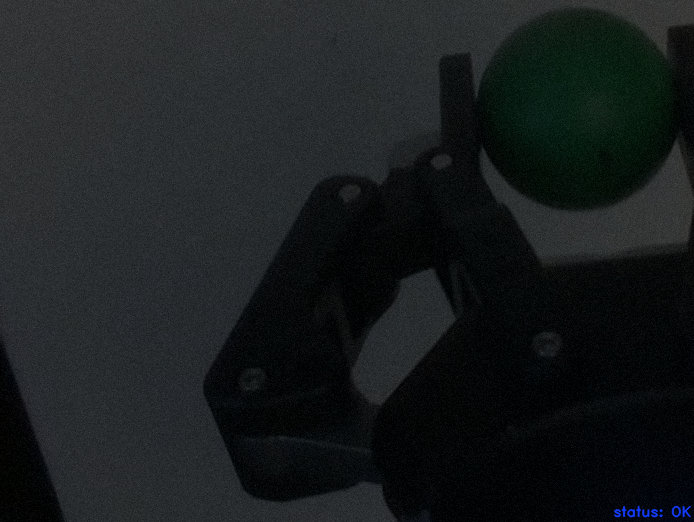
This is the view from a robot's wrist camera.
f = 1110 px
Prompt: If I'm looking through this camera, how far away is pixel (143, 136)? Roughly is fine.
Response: 48 centimeters.

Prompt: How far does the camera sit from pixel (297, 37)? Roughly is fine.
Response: 44 centimeters.

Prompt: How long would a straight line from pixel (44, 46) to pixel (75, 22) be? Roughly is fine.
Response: 2 centimeters.

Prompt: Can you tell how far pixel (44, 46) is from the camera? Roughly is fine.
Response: 47 centimeters.

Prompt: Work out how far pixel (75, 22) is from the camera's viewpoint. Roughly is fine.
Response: 46 centimeters.

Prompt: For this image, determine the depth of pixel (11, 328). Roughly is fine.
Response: 56 centimeters.

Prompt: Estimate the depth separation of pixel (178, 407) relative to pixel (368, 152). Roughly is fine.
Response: 10 centimeters.

